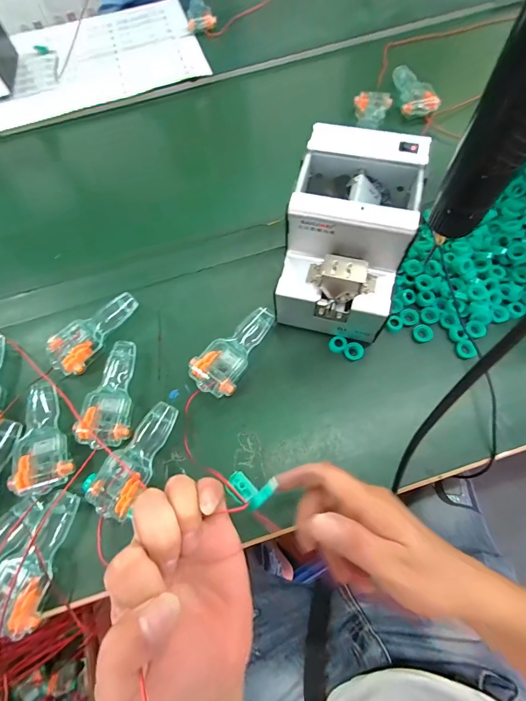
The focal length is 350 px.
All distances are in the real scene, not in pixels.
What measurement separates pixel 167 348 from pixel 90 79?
654 mm

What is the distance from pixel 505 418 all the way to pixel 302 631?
1.168 ft

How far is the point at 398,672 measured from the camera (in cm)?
35.8

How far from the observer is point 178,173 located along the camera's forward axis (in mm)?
1114

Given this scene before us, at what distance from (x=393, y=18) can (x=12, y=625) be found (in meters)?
1.219

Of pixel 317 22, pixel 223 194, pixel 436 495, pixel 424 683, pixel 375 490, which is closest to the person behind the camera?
pixel 375 490

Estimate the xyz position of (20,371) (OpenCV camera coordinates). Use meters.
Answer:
(-0.319, 0.027, 0.454)

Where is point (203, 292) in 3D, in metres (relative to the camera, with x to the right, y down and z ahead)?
(-0.085, -0.082, 0.492)

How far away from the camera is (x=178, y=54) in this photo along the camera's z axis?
73.2 centimetres

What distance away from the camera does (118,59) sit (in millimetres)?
745

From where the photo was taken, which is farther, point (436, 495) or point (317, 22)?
point (317, 22)

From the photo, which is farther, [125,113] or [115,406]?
[125,113]

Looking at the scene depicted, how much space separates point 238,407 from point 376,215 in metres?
0.252

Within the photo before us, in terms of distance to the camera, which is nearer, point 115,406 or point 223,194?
point 115,406

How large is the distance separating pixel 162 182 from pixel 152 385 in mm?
918

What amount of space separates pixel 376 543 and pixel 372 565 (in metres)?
0.013

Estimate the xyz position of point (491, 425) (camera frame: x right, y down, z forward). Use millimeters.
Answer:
(251, 82, 380)

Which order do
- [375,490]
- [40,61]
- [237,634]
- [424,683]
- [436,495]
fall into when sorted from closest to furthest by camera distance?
1. [237,634]
2. [375,490]
3. [424,683]
4. [436,495]
5. [40,61]

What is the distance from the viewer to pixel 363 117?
0.606 m

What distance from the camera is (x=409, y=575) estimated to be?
217 millimetres

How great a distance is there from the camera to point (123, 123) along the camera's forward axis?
0.944 meters

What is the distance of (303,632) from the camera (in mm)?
432

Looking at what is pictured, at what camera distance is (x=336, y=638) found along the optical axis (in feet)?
1.370
